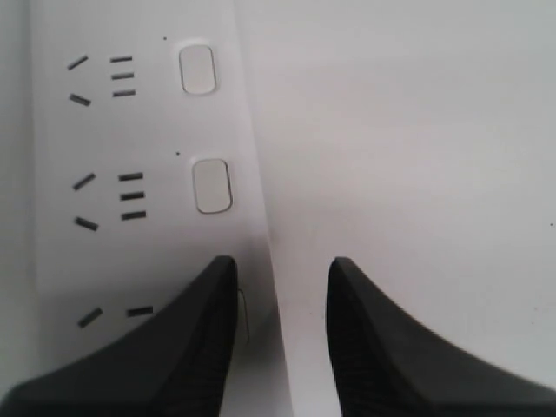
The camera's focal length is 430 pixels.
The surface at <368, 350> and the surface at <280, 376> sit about 2.6 inches from each other.
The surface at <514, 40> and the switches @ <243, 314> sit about 6.6 inches from each other.
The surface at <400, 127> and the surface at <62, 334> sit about 5.7 inches from each other.
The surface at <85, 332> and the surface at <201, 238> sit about 1.7 inches from each other.
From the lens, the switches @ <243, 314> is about 5.3 inches away.
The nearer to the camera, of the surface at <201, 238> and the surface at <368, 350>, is the surface at <368, 350>.
